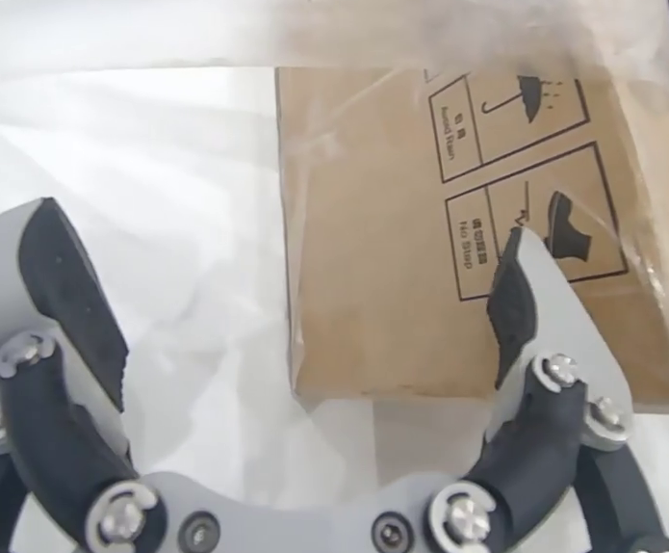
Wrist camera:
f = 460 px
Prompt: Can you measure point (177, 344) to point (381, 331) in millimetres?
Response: 86mm

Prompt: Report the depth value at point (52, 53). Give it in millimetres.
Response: 126mm

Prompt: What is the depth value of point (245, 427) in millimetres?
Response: 206mm

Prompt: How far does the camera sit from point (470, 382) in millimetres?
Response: 144mm

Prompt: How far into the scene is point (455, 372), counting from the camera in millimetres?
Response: 148mm

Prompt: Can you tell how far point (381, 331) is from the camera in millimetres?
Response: 174mm

